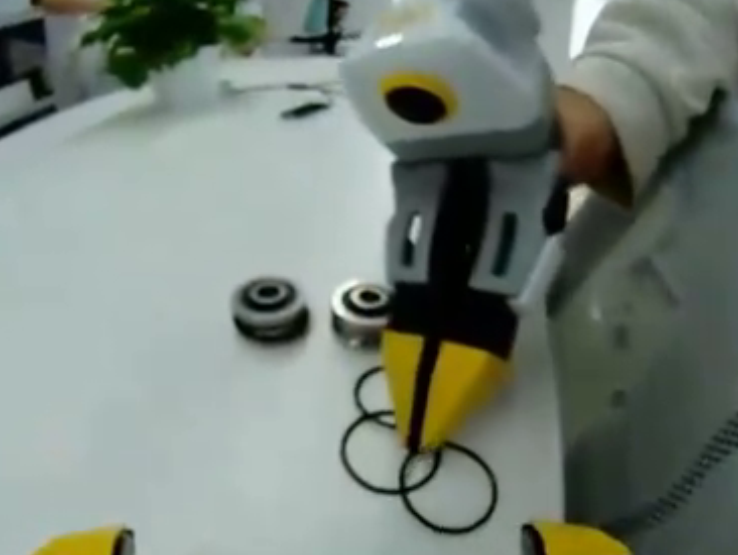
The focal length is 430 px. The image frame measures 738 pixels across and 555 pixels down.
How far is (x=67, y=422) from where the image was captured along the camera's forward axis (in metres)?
0.164

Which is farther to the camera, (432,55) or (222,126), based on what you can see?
(222,126)

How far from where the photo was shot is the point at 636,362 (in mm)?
215

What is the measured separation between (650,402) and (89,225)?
0.452 metres

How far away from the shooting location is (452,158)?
0.604 ft

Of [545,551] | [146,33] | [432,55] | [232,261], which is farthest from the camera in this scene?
[146,33]

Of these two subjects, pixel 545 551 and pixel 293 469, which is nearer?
pixel 545 551

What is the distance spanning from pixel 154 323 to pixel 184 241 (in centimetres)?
10.1

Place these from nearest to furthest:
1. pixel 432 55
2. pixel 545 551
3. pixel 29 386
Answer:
pixel 545 551 < pixel 432 55 < pixel 29 386

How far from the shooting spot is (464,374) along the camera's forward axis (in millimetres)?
157

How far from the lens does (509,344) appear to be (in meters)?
0.160

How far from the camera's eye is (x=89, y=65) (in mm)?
1522

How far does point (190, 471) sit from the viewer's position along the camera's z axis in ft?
0.513

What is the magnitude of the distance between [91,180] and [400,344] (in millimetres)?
458

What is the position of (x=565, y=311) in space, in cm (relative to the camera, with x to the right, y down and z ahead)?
(15.3, 2.3, 30.7)

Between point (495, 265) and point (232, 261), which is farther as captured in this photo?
point (232, 261)

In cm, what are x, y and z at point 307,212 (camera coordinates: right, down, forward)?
(-5.1, -5.6, 36.1)

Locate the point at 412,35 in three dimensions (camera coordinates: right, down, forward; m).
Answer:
(0.016, -0.083, 0.129)

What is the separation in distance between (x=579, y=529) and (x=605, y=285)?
22.5 centimetres

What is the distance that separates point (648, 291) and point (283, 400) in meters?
0.224

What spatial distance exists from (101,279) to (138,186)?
0.606 feet

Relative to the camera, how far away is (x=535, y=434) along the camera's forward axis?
0.616 feet

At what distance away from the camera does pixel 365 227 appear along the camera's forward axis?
1.133 ft
